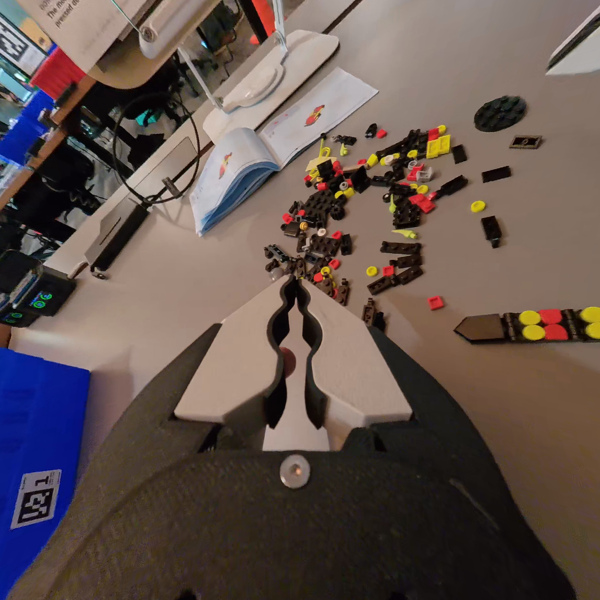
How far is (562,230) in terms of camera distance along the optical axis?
0.15 metres

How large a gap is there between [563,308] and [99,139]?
5032 millimetres

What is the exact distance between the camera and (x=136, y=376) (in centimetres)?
28.2

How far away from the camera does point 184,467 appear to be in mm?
51

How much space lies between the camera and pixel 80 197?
1425mm

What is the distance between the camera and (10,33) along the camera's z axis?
62.10 inches

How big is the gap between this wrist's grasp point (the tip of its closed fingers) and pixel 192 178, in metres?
0.35

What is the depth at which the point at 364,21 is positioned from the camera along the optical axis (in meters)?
0.34

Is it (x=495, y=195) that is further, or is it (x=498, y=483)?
(x=495, y=195)

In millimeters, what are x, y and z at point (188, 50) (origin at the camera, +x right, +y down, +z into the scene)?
(-1382, -3093, 3124)

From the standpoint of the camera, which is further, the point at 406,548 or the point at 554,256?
the point at 554,256

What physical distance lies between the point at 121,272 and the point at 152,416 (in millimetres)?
417

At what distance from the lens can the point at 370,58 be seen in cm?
30.5

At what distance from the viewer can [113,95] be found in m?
1.43

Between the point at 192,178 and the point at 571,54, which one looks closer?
the point at 571,54

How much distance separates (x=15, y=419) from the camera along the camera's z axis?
23.9 cm

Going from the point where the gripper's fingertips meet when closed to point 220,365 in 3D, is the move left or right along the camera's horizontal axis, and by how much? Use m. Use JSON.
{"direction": "left", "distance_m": 0.025}

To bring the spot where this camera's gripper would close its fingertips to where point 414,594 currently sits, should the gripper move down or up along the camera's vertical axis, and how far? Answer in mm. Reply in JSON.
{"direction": "down", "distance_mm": 58}

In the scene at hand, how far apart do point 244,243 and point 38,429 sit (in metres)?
0.28

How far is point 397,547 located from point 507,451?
0.419 feet

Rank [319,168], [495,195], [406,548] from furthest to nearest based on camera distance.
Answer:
[319,168]
[495,195]
[406,548]

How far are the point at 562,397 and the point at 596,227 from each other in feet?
0.33

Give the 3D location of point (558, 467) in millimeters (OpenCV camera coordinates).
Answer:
(120, 77, 116)

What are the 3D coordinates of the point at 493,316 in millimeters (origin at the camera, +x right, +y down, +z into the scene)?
(110, 9, 143)

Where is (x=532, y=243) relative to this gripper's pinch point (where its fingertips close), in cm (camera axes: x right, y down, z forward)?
(14.3, -2.0, 0.2)

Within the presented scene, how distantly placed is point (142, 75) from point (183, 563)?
1.335 feet

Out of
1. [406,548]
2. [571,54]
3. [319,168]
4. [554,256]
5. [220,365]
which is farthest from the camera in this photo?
[319,168]
